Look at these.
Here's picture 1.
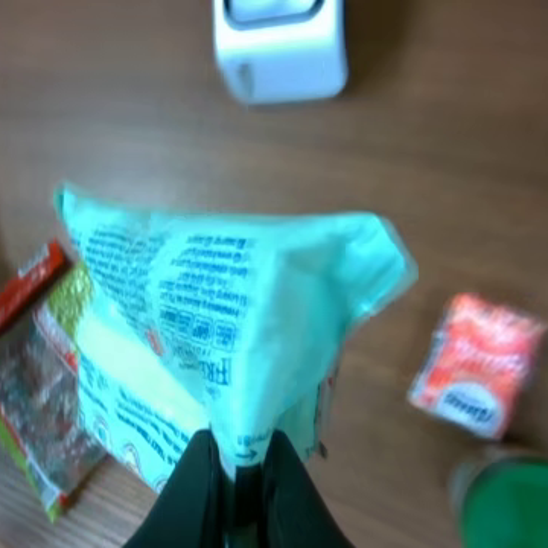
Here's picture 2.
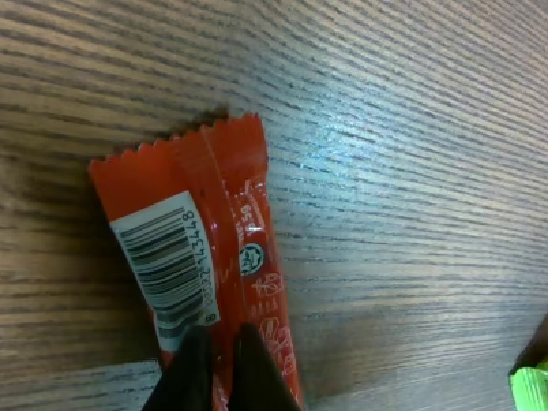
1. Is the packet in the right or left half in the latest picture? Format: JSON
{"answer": "left"}
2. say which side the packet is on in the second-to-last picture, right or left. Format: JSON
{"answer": "right"}
